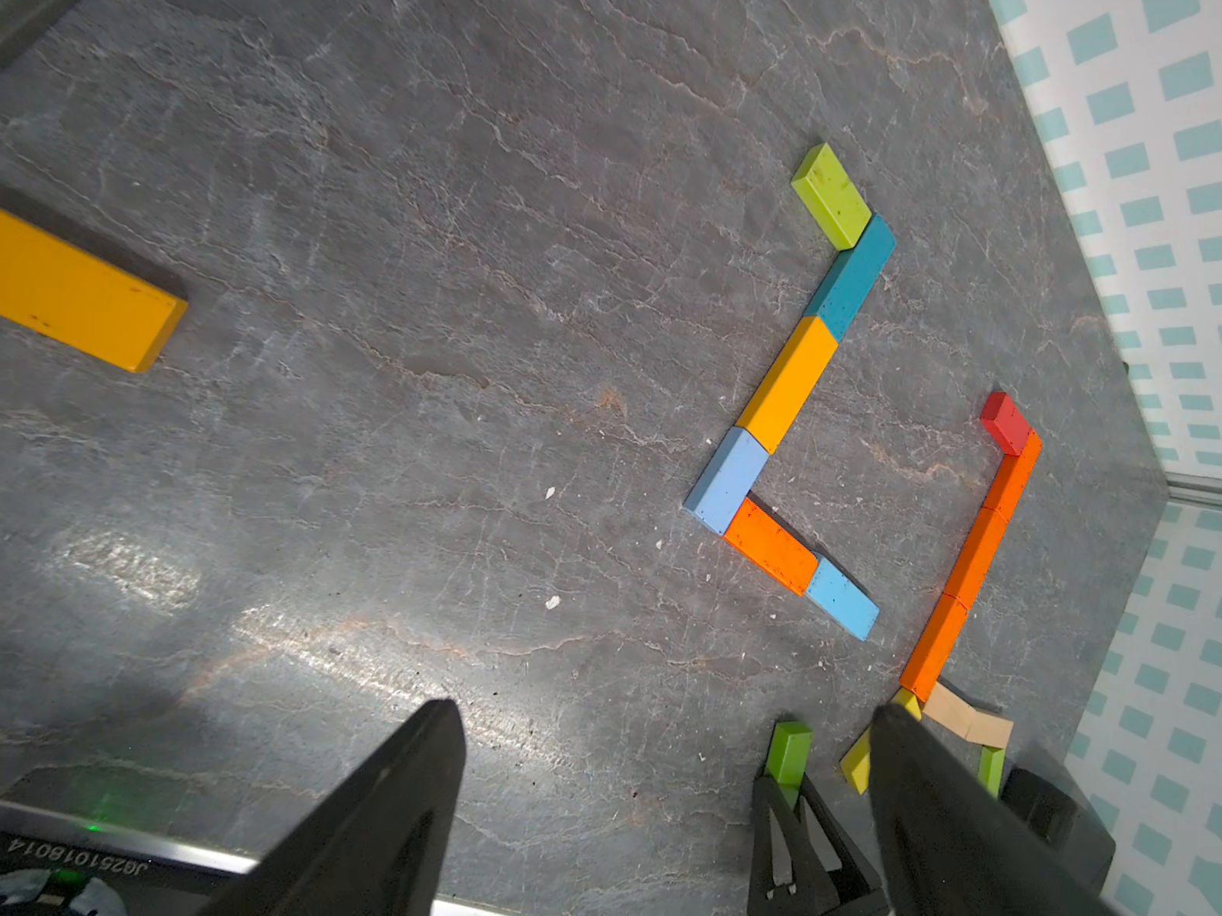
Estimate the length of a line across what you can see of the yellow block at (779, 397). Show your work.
True span ≈ 8.9 cm
Edge pixels: (754, 438), (824, 326)
Span in the image = √((824 − 754)² + (438 − 326)²) = 132 px
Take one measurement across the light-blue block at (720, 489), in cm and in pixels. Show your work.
True span ≈ 6.1 cm
Edge pixels: (702, 522), (752, 437)
Span in the image = √((752 − 702)² + (522 − 437)²) = 99 px
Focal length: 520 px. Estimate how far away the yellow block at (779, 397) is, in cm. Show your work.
Depth = focal length × true span / span in the image = 520 × 8.9 / 132 = 35.1 cm
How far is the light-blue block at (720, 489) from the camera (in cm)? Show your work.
Depth = focal length × true span / span in the image = 520 × 6.1 / 99 = 32.0 cm
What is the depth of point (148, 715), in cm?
21.0
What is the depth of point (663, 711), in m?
0.34
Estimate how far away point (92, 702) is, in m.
0.20
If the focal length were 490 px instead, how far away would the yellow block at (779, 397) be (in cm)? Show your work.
Depth = focal length × true span / span in the image = 490 × 8.9 / 132 = 33.0 cm
